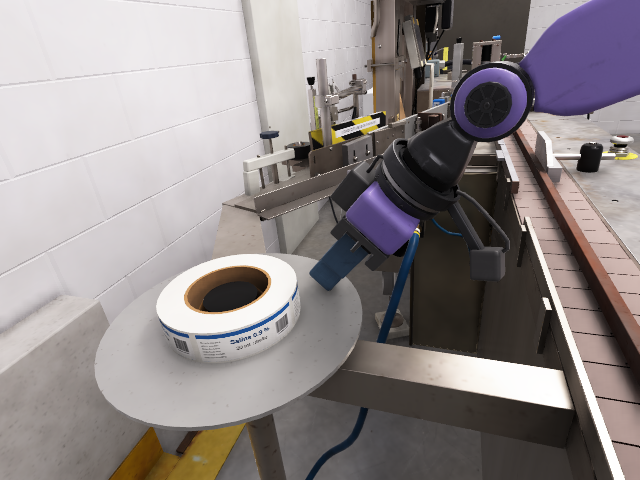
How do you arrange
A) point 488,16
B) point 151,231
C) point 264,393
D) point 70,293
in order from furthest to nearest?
point 488,16
point 151,231
point 70,293
point 264,393

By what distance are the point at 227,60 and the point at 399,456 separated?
171.7 cm

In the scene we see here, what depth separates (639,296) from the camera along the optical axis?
391mm

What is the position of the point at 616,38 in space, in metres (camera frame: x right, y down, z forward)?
(0.161, -0.110, 0.208)

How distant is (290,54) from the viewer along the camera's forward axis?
2238 millimetres

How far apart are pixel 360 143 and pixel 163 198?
90.4 cm

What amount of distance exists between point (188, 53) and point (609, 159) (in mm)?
1418

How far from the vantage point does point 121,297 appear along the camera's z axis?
124.7 cm

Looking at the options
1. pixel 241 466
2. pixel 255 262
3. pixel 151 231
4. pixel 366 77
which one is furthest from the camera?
pixel 366 77

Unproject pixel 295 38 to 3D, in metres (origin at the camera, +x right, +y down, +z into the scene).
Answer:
(-0.147, -1.210, 2.291)

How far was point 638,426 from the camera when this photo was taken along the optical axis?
0.876ft

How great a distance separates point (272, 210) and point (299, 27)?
2.107m

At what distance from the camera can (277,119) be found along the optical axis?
213.2cm

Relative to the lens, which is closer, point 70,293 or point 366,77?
point 70,293

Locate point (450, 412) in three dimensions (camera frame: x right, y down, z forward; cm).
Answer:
(10.9, 14.3, 31.7)

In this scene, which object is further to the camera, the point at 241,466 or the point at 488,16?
the point at 488,16

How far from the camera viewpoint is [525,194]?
25.92 inches

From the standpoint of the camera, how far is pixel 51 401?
2.948ft

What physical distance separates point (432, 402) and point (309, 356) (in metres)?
0.110

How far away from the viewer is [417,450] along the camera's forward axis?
1.204 metres

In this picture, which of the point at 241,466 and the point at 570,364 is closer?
the point at 570,364

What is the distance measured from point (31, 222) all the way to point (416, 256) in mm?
993

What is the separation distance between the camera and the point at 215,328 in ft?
1.010
